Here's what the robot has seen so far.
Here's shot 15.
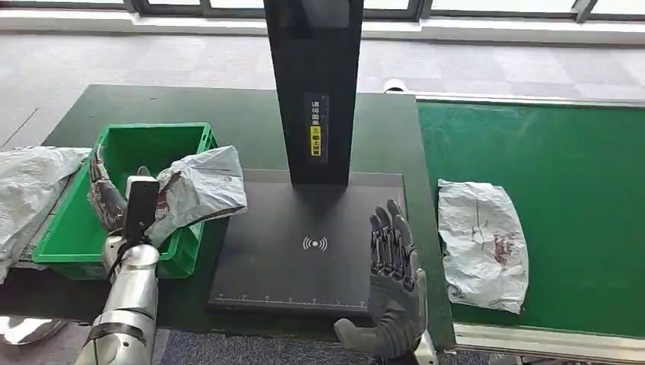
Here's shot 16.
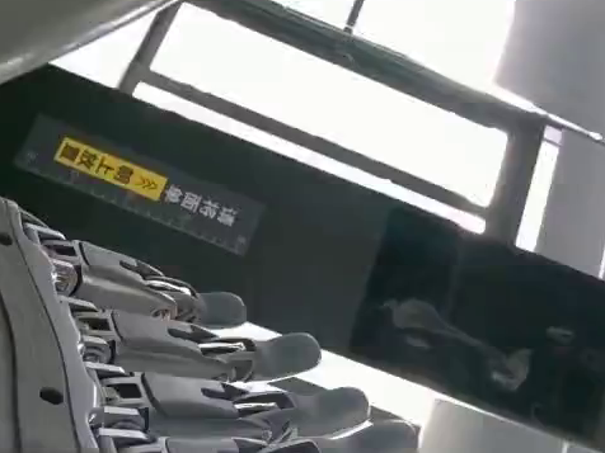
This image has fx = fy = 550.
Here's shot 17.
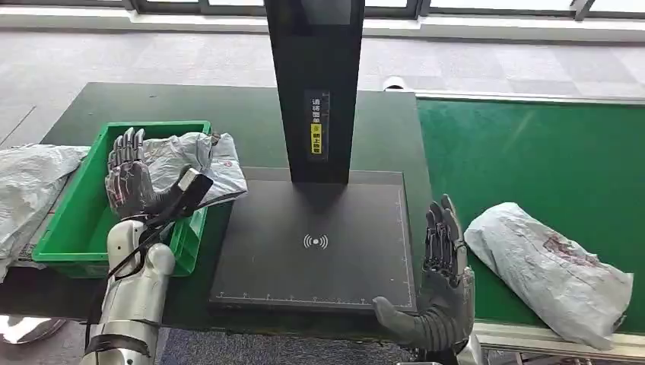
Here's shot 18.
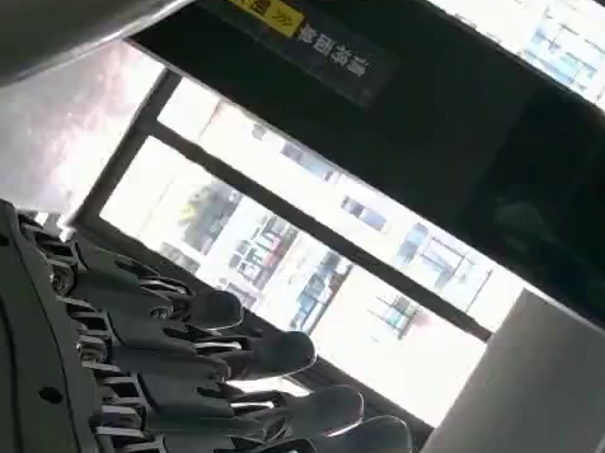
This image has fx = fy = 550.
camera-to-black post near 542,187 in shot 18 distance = 0.461 m
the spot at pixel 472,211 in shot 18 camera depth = 0.463 m
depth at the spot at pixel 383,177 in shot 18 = 0.463 m
